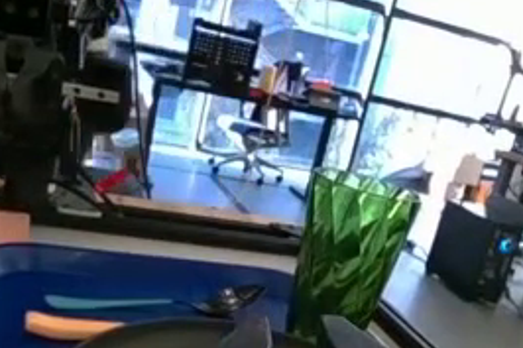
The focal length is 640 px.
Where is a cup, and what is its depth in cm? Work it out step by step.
Location: (348, 260)
Edges: (299, 250), (394, 266)
Apparent span = sqrt((394 - 299)**2 + (266 - 250)**2) = 96 px
True span ~ 7.8 cm
Depth = focal length * true span / apparent span = 640 * 7.8 / 96 = 52.0 cm
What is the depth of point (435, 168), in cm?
504.3
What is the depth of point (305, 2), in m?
4.67
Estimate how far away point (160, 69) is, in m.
4.65
